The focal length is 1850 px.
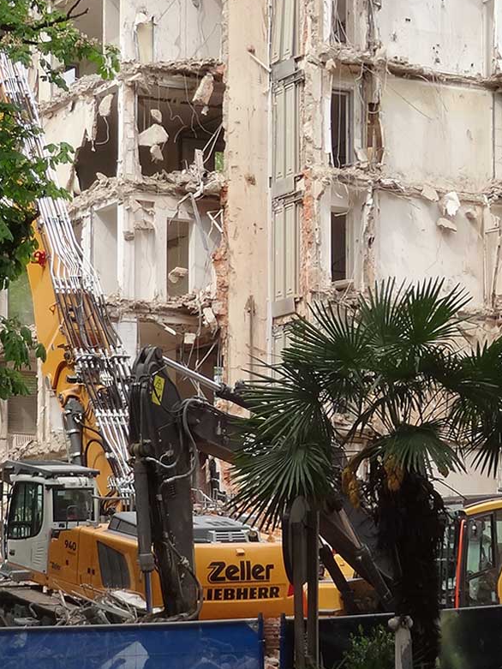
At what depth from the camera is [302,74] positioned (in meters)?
52.9

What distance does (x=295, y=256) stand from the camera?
52459mm

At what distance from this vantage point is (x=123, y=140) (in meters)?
53.6

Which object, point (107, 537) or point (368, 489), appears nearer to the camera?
point (368, 489)

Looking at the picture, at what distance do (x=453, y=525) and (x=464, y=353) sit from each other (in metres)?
18.2

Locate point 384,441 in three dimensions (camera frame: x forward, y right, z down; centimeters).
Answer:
(1372, 99, 79)

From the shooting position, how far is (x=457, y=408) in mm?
13843

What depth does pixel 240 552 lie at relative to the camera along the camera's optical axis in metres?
28.8

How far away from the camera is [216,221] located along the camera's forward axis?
54.4 metres

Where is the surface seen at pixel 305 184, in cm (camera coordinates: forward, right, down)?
(5228, 153, -422)

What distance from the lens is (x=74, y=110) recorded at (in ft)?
187

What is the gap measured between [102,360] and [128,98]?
2194 centimetres

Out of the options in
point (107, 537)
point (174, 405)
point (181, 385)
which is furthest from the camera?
point (181, 385)

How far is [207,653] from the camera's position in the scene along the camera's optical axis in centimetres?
1593

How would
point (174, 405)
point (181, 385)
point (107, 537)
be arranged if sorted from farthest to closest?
point (181, 385) → point (107, 537) → point (174, 405)

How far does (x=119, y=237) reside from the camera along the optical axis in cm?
5308

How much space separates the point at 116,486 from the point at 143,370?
36.3 feet

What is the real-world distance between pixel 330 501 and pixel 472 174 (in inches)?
1662

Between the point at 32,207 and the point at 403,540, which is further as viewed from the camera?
the point at 32,207

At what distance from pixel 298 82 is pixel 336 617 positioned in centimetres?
3764

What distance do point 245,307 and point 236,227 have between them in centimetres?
240

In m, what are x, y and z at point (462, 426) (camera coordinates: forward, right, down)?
(13.91, 1.59, 0.69)

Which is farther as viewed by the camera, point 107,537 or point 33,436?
point 33,436
